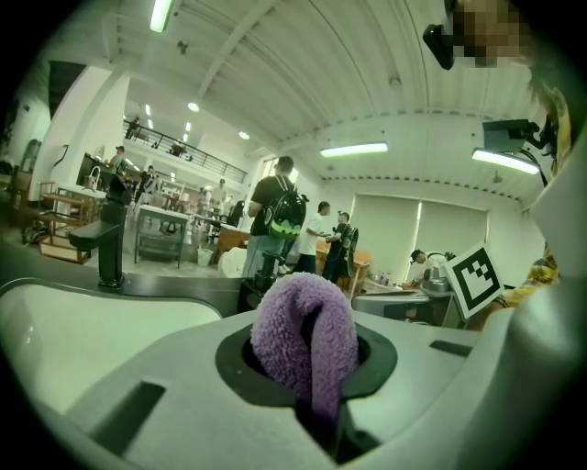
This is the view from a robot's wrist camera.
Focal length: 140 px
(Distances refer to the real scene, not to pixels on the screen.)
Input: Please compute the straight-line distance between pixel x=191, y=261 and pixel x=361, y=192. Roughly is fine.
Output: My estimate is 4.3 m.
Input: Distance to pixel x=361, y=192 exceeds distance to pixel x=278, y=119 by how much? Roughly is fine.
Output: Close to 1.5 m.
Input: Checking: how far is pixel x=206, y=288 from my camera right now? Roughly is fine.
Output: Around 0.3 m.
Input: what is the distance from camera to pixel x=388, y=175 minus the distance to pixel x=244, y=232
Roughly is fine.
Output: 0.7 m.
Input: please estimate depth for pixel x=191, y=261
Roughly is fine.
Output: Close to 2.0 m.
Input: Is the camera more than 0.1 m away from pixel x=216, y=305? Reply YES or NO.
Output: YES
Input: What is the Euclidean distance between pixel x=206, y=288 and pixel x=388, y=175? Roughly is fine.
Output: That's roughly 4.0 m.
Input: how far is it pixel x=278, y=119 to pixel x=244, y=232
Roughly is fine.
Output: I get 2.2 m.
